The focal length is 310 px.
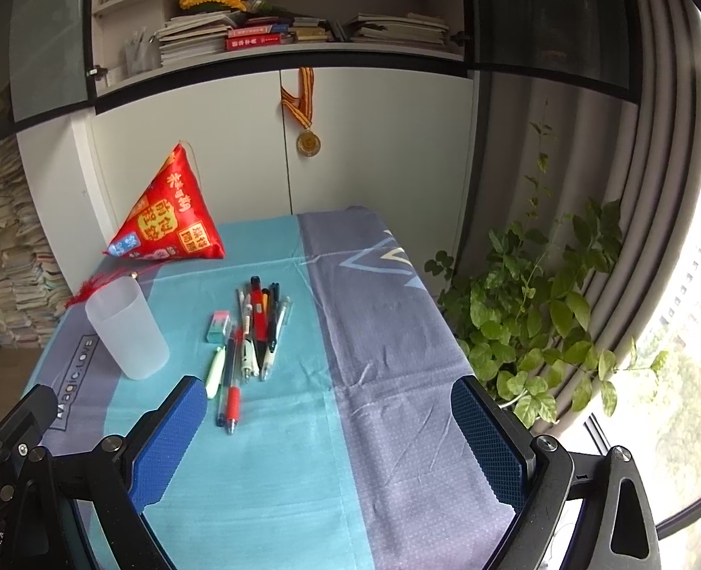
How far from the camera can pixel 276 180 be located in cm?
74.8

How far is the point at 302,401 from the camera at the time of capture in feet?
0.906

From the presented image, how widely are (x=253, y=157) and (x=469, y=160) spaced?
612 millimetres

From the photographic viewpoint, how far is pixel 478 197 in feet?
2.947

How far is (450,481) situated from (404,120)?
2.565 feet

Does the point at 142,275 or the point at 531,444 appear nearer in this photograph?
the point at 531,444

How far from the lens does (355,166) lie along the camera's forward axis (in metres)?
0.771

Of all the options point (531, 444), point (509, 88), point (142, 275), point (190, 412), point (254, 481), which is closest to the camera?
point (531, 444)

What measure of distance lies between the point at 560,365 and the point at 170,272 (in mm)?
733

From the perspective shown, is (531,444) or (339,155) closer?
(531,444)

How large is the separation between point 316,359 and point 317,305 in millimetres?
88

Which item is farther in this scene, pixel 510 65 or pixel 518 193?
pixel 518 193

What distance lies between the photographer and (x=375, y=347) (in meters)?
0.336

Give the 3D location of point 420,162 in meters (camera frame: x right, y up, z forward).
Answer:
(0.199, 0.341, 0.800)

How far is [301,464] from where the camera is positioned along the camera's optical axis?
0.737 feet

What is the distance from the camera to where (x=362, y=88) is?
2.131 ft

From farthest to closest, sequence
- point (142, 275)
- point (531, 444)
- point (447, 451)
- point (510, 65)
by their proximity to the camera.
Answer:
1. point (510, 65)
2. point (142, 275)
3. point (447, 451)
4. point (531, 444)

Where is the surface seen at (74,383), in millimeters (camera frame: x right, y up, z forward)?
(-340, -122, 253)

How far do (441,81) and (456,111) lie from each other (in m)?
0.097

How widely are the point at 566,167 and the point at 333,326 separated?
62.7 cm

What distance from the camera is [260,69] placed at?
0.582 metres

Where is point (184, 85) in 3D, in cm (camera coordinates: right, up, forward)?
(-39.1, 48.8, 55.1)

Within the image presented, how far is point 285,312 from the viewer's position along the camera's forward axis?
0.375m
